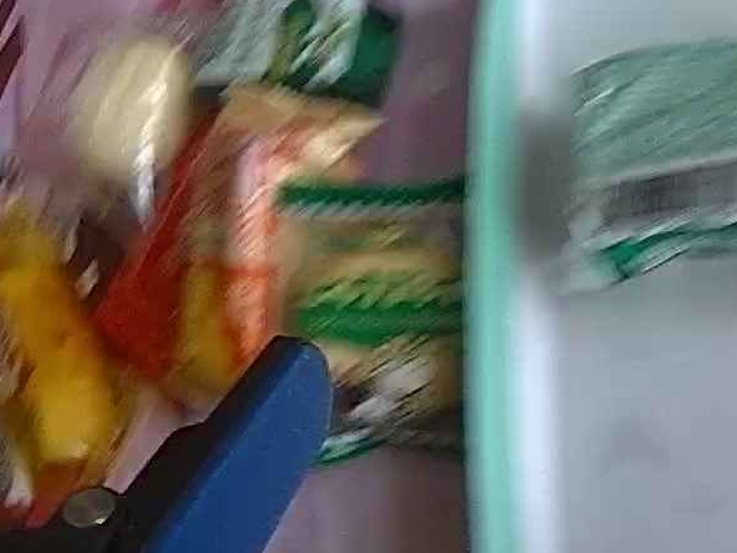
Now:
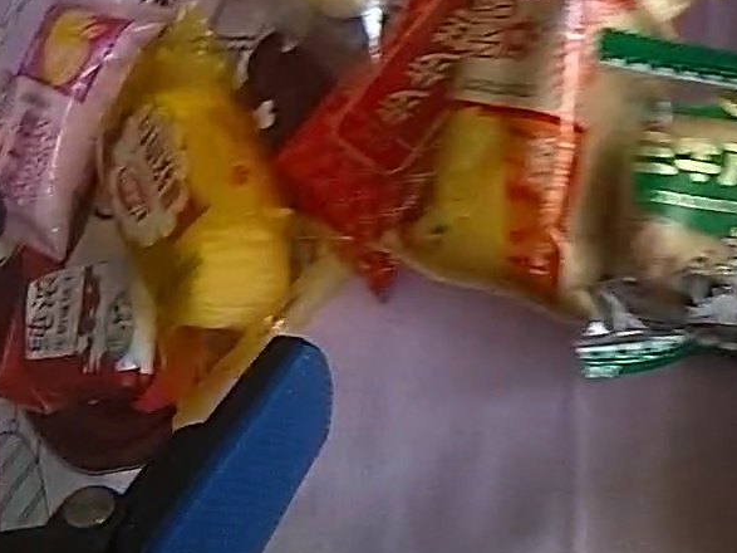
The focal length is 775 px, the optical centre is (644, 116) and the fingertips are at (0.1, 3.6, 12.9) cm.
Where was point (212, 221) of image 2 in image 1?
[42, 378]
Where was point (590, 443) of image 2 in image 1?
[331, 524]
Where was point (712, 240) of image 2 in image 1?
[364, 352]
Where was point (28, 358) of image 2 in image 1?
out of view
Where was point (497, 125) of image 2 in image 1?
[209, 276]
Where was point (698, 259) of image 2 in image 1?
[351, 370]
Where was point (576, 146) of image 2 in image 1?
[266, 286]
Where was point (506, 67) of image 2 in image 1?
[213, 226]
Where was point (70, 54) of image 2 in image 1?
out of view
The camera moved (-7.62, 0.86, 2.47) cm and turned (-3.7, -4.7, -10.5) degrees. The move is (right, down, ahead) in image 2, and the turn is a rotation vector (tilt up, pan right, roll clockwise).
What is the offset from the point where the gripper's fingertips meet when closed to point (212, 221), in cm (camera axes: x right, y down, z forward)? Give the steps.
Same point in image 1: (42, 378)
Lens distortion: too large to triangulate
Depth ≈ 17.2 cm
Right of the camera ≈ -10.9 cm
Down from the camera ≈ 2.6 cm
Offset = (right, down, depth) − fingertips = (-10.9, 2.6, 17.2) − (0.1, 3.6, 12.9) = (-11.0, -1.0, 4.3) cm
Between the fingers? no
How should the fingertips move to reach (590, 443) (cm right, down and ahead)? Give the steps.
Same point in image 1: (331, 524)
Lens distortion: too large to triangulate
Depth ≈ 16.7 cm
Right of the camera ≈ -1.2 cm
Down from the camera ≈ 7.5 cm
Offset = (right, down, depth) − fingertips = (-1.2, 7.5, 16.7) − (0.1, 3.6, 12.9) = (-1.3, 3.9, 3.8) cm
Between the fingers? no
